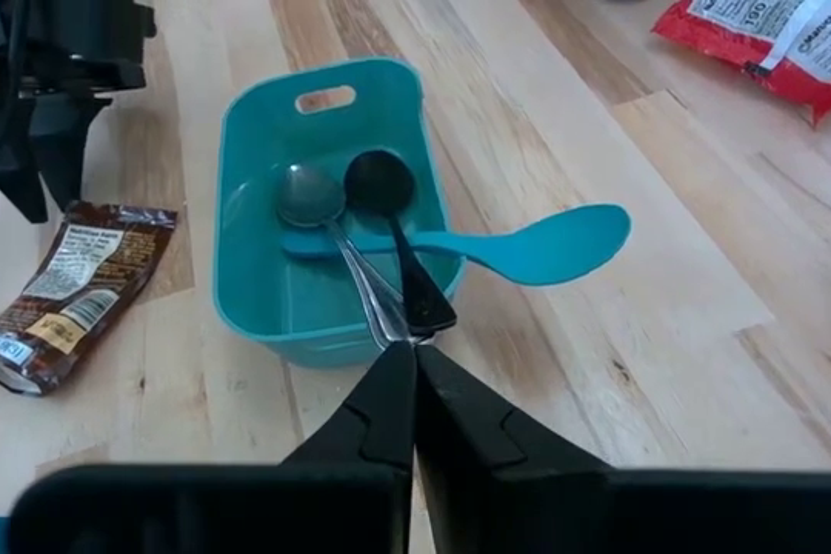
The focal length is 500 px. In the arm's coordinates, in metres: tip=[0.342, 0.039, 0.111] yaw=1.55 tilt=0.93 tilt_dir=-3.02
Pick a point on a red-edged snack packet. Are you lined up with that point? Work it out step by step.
Red-edged snack packet: pixel (787, 39)
Going straight down, the gripper lands at: (445, 478)
Gap right in the picture ≈ 0.200 m
Gap up in the picture ≈ 0.211 m
Picture right, in the arm's axes = (cos(yaw), sin(yaw)) = (cos(1.55), sin(1.55)) = (0.021, 1.000)
Picture up, in the arm's axes = (-sin(yaw), cos(yaw)) = (-1.000, 0.021)
Move = gap right · picture right + gap up · picture up = 0.200 · (0.021, 1.000) + 0.211 · (-1.000, 0.021) = (-0.207, 0.204) m
Goal = tip + move = (0.342, 0.039) + (-0.207, 0.204) = (0.135, 0.243) m
Distance to move = √((-0.207)² + 0.204²) = 0.291 m
Lined up (within 0.02 m)? 0.291 ≥ 0.02, so no
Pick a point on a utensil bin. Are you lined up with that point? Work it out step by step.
Utensil bin: pixel (287, 302)
Going straight down, the gripper lands at: (445, 478)
Gap right in the picture ≈ -0.077 m
Gap up in the picture ≈ 0.089 m
Picture right, in the arm's axes = (cos(yaw), sin(yaw)) = (cos(1.55), sin(1.55)) = (0.021, 1.000)
Picture up, in the arm's axes = (-sin(yaw), cos(yaw)) = (-1.000, 0.021)
Move = gap right · picture right + gap up · picture up = -0.077 · (0.021, 1.000) + 0.089 · (-1.000, 0.021) = (-0.091, -0.075) m
Goal = tip + move = (0.342, 0.039) + (-0.091, -0.075) = (0.251, -0.036) m
Distance to move = √((-0.091)² + (-0.075)²) = 0.118 m
Lined up (within 0.02 m)? 0.118 ≥ 0.02, so no
